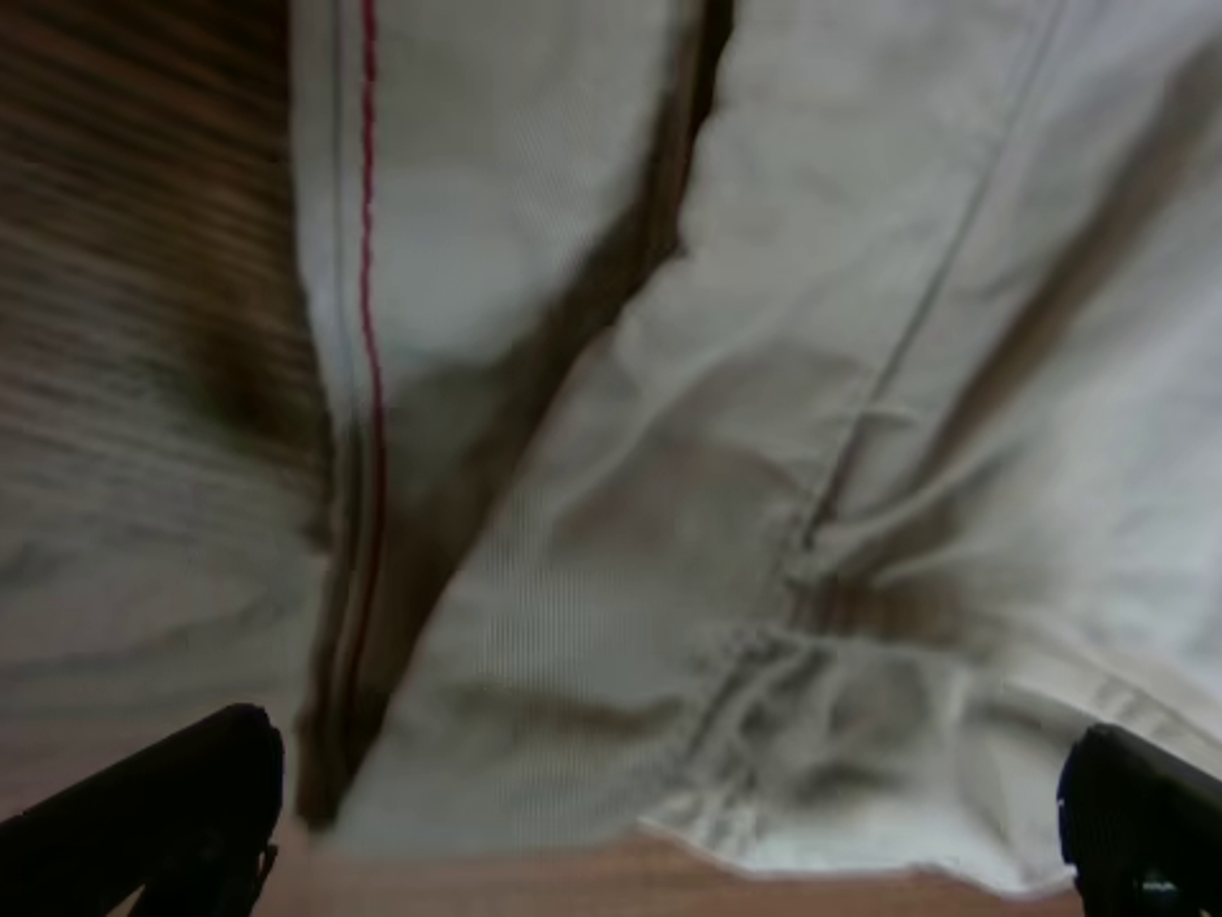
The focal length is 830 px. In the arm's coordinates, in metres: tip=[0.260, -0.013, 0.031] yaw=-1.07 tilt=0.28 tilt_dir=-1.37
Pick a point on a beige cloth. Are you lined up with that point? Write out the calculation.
Beige cloth: at (1006, 467)
Going straight down, the gripper lands at: (600, 539)
Offset right in the image ≈ 0.076 m
Offset up in the image ≈ 0.001 m
Image right, in the arm's axes = (cos(yaw), sin(yaw)) = (cos(-1.07), sin(-1.07)) = (0.480, -0.877)
Image up, in the arm's axes = (-sin(yaw), cos(yaw)) = (0.877, 0.480)
Move = offset right × image right + offset up × image up = 0.076 × (0.480, -0.877) + 0.001 × (0.877, 0.480) = (0.037, -0.066) m
Goal = tip + move = (0.260, -0.013) + (0.037, -0.066) = (0.297, -0.079) m
Length of the move = √(0.037² + (-0.066)²) = 0.076 m
Lined up (within 0.02 m)? 0.076 ≥ 0.02, so no
